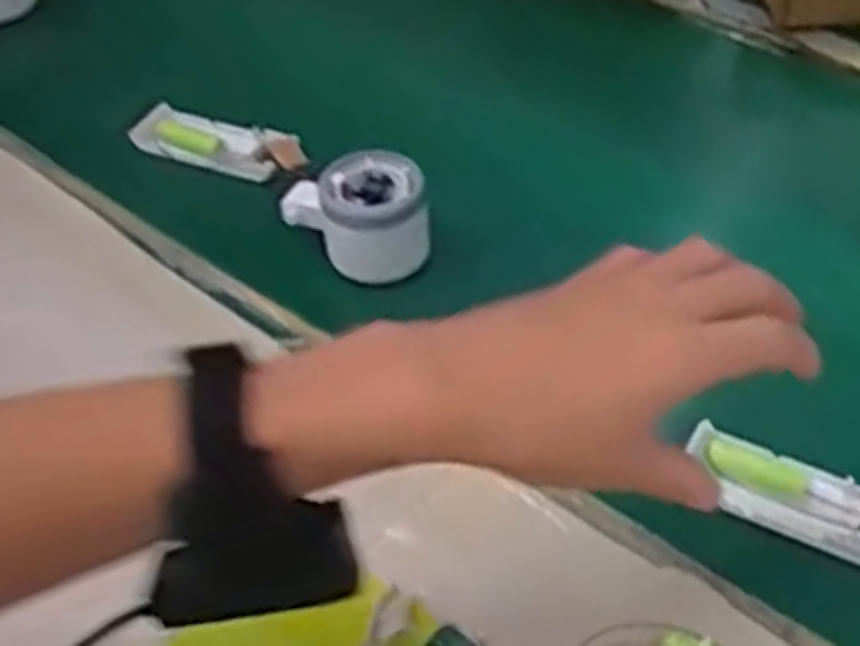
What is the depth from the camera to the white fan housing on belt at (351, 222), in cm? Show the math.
Edges: (281, 216), (429, 216)
Actual size parallel to the image plane ~ 8.5 cm
Size in the image = 429 - 281 = 148 px
Focal length ~ 1200 px
Depth = focal length * actual size / size in the image = 1200 * 8.5 / 148 = 68.9 cm
